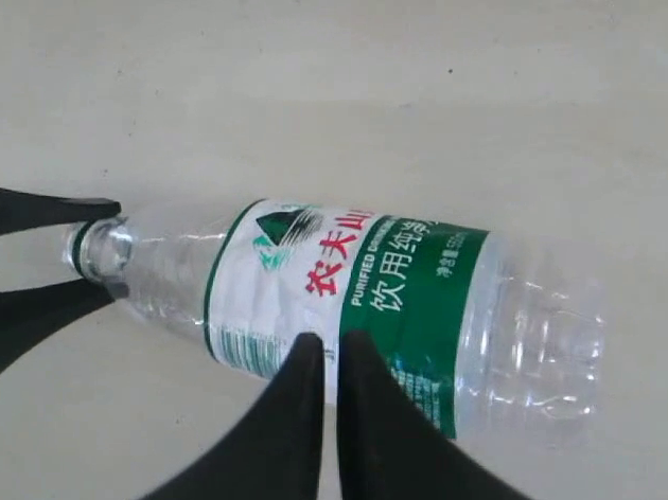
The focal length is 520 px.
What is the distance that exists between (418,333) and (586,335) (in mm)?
79

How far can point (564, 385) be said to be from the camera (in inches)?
7.54

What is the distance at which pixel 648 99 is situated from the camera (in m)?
0.19

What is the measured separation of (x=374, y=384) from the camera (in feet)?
0.30

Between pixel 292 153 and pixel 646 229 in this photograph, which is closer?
pixel 646 229

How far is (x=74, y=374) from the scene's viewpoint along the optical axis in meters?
0.29

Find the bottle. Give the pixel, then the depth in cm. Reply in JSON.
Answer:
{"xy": [419, 285], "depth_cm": 15.2}

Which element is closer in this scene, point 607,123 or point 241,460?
point 241,460

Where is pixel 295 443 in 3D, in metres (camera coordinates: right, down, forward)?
(-0.005, 0.027, 0.074)

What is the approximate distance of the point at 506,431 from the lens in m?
0.20

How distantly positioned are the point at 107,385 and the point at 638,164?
0.874 feet

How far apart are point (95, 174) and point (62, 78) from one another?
7.4 cm

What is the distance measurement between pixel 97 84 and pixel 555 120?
0.26 metres

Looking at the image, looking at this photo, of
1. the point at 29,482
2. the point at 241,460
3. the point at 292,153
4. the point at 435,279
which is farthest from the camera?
the point at 29,482

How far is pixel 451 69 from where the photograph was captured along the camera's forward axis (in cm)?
22.3

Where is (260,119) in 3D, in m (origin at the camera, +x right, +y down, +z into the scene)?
(-0.037, -0.066, 0.261)

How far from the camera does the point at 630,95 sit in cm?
19.3

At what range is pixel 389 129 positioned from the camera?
23.1 centimetres
